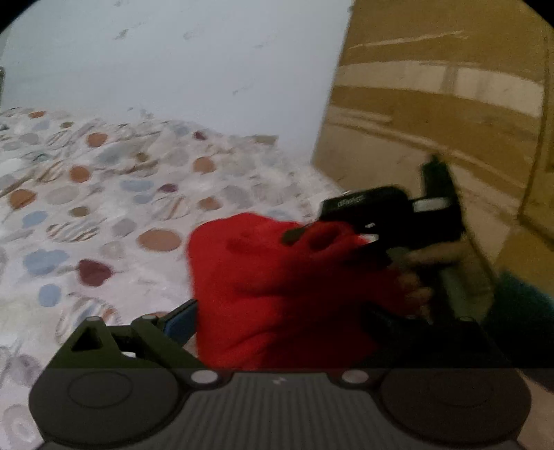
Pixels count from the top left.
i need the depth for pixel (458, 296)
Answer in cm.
approximately 17 centimetres

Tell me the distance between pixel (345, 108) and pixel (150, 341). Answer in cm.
approximately 161 centimetres

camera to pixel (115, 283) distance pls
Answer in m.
approximately 0.24 metres

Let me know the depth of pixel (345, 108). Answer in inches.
approximately 54 inches

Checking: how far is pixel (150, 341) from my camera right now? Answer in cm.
approximately 8 centimetres

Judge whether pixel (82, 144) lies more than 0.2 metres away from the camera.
yep

